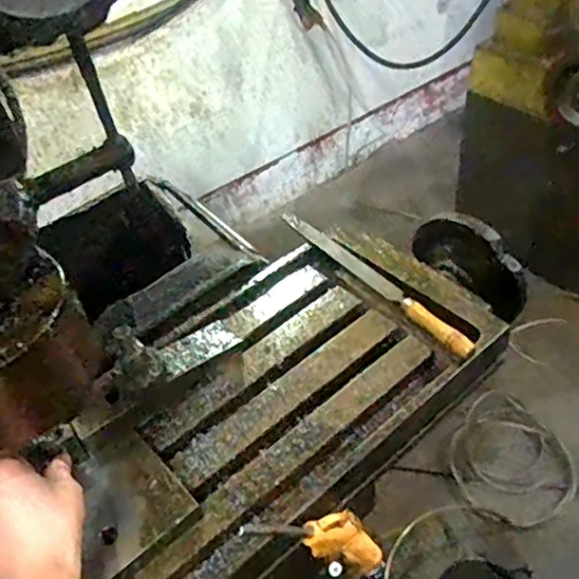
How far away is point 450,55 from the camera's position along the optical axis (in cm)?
236.3

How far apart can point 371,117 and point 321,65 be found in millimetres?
356

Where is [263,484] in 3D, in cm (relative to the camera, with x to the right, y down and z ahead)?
(-2.1, 15.9, 50.6)

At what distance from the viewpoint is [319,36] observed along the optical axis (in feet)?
6.37

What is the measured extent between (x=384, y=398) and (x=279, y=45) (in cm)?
154.9

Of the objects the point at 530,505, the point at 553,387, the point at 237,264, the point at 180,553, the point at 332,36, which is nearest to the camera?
the point at 180,553

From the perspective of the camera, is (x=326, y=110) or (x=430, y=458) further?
(x=326, y=110)

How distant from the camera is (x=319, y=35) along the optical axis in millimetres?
1940

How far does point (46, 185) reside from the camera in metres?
0.38

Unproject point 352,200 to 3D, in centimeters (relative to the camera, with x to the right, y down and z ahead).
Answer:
(23.9, -33.6, 235.0)

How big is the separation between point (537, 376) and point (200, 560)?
1.40 metres

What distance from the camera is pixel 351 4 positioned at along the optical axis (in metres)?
2.00

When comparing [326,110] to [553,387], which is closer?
[553,387]

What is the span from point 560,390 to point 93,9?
1.69 metres

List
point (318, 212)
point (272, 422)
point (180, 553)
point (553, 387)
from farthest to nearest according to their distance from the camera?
point (318, 212) → point (553, 387) → point (272, 422) → point (180, 553)

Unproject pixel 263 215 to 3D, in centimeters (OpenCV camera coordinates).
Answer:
(-9.2, -25.9, 218.5)

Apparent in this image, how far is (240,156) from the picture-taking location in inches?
78.82

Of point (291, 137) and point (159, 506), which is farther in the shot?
point (291, 137)

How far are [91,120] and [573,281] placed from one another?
148.5 cm

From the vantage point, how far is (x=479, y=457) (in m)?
1.43

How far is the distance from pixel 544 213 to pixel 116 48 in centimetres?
128.5

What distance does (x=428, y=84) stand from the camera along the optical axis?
7.815 feet

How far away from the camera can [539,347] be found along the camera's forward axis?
5.613 feet
